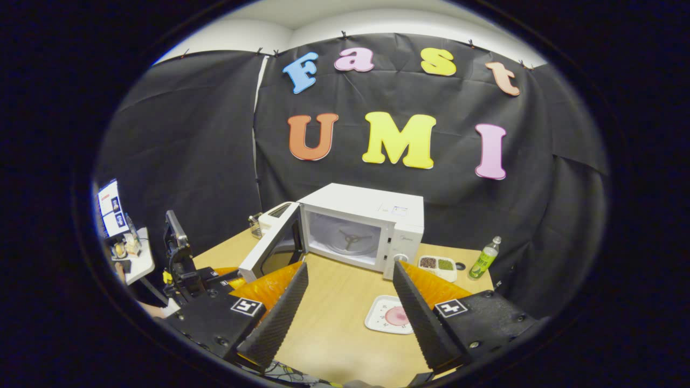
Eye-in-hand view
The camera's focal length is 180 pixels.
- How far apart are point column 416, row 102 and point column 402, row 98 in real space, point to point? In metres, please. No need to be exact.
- 0.08 metres.
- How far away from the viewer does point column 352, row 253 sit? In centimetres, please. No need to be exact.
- 61 centimetres.
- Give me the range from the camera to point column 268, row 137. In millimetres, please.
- 987 millimetres.
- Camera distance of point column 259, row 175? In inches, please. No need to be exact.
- 44 inches.
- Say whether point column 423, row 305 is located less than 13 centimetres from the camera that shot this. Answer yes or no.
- Yes.
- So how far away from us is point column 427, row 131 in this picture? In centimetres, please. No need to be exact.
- 74 centimetres.
